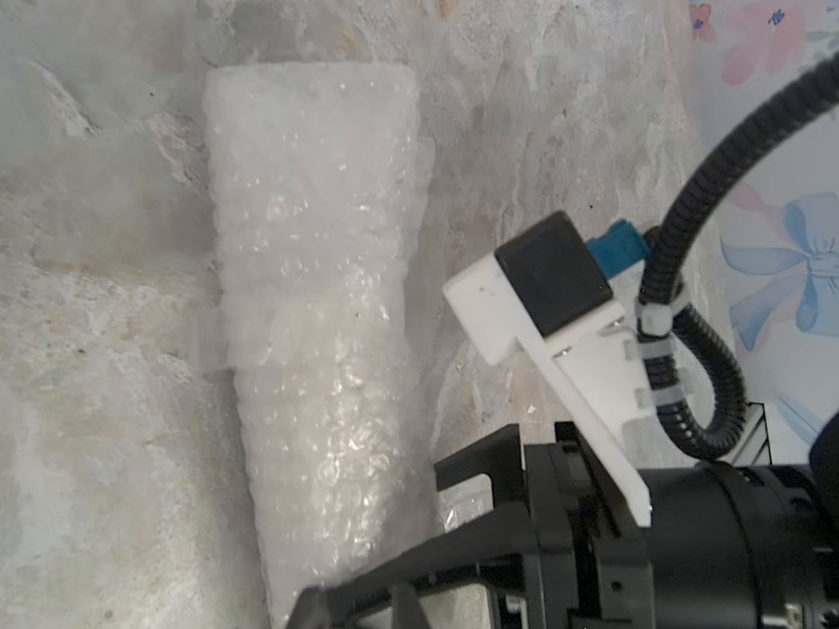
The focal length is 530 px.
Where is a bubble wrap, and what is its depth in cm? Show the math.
Location: (320, 154)
Endpoints: (228, 353), (406, 338)
Apparent size = √((406 - 228)² + (353 - 338)²) = 179 px
Physical size ≈ 6.1 cm
Distance from the camera = focal length · physical size / apparent size = 530 · 6.1 / 179 = 18.1 cm
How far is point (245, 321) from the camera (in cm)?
17.3
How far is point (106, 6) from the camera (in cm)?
18.8
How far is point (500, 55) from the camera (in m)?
0.32
